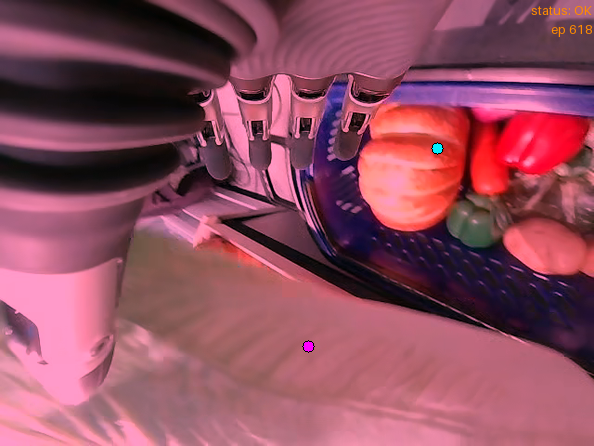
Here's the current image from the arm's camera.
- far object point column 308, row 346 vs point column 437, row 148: point column 437, row 148
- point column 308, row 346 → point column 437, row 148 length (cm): 36
